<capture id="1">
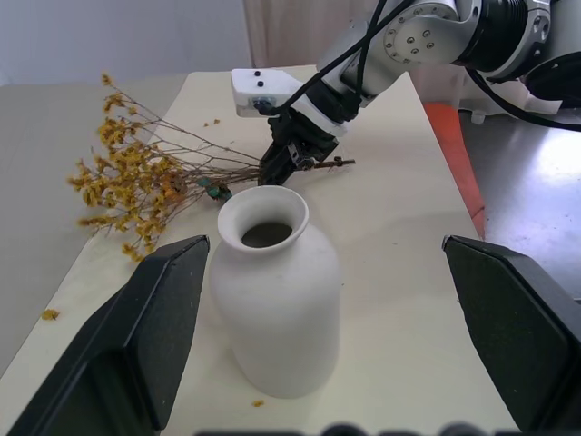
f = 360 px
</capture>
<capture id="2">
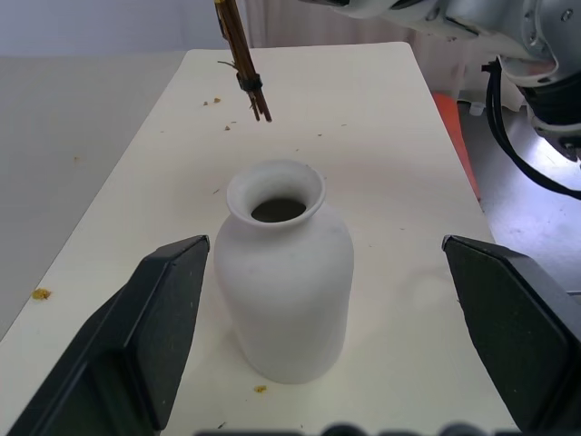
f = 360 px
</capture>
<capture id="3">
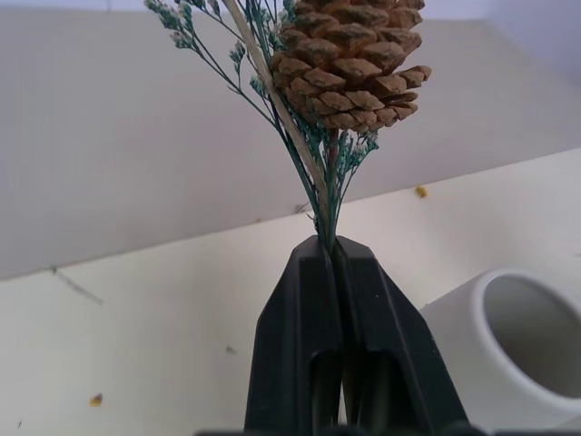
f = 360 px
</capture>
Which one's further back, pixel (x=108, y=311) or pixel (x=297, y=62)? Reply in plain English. It would be pixel (x=108, y=311).
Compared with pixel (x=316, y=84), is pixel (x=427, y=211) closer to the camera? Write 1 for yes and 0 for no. 0
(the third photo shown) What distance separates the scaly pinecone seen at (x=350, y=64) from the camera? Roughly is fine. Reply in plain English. 85mm or so.
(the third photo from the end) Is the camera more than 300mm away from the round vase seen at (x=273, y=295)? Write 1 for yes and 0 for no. 0
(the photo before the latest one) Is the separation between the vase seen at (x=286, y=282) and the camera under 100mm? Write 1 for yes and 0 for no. 0
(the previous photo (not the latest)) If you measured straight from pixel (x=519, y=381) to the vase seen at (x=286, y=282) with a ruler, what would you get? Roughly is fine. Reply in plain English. About 107mm.
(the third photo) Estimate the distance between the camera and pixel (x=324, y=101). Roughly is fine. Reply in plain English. 88mm or so.
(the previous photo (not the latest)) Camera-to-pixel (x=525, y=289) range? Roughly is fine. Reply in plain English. Pixel (x=525, y=289) sits about 70mm away.
